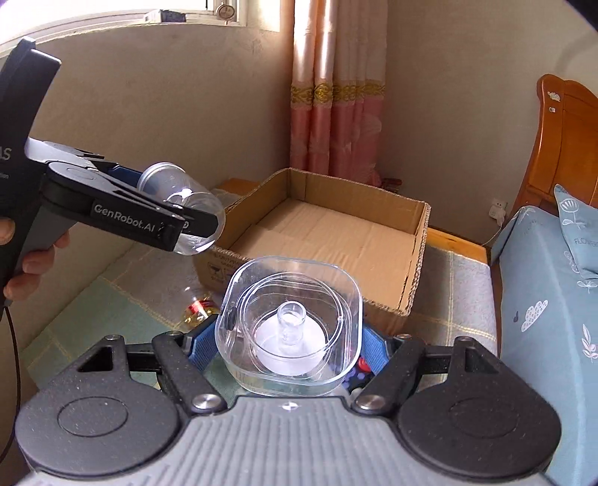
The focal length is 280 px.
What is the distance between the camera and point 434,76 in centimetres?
93.1

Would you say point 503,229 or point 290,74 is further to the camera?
point 503,229

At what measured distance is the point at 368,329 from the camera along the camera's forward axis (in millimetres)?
114

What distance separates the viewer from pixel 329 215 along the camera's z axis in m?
0.469

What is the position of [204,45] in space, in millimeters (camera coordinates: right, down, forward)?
(-159, -396, 394)

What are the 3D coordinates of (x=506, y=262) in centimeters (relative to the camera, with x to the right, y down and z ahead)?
(90.9, 2.2, 90.6)

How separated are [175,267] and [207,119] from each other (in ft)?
1.016

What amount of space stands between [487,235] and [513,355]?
0.830m

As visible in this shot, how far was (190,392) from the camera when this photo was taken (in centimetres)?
6.0

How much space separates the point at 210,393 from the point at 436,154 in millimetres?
1403

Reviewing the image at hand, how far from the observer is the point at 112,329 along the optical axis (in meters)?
0.297

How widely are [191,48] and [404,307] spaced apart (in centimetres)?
52.1

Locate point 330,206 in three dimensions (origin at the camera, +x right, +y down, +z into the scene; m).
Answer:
(0.072, -0.089, 0.482)

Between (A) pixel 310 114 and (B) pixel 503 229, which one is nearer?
(A) pixel 310 114

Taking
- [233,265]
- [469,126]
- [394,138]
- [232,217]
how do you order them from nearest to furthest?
[233,265], [232,217], [469,126], [394,138]

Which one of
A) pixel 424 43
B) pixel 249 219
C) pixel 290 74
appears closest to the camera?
pixel 249 219

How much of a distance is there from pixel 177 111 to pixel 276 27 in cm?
39.4

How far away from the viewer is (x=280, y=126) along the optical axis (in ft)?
2.436

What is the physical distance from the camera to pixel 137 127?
357mm

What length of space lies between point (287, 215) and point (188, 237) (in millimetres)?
301

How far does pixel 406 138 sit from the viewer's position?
3.837 ft

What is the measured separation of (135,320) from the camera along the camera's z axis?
311 mm

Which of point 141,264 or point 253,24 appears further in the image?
point 253,24
